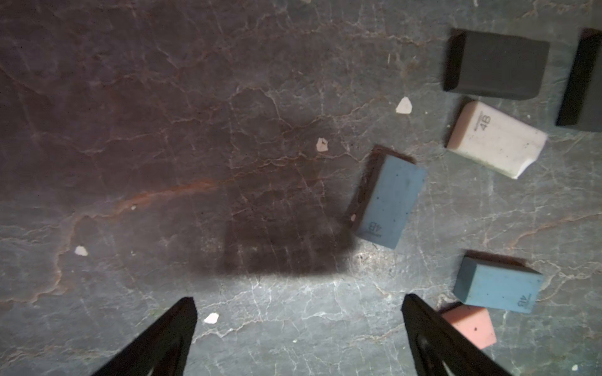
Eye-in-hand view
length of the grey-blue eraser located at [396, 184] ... 4.4 cm.
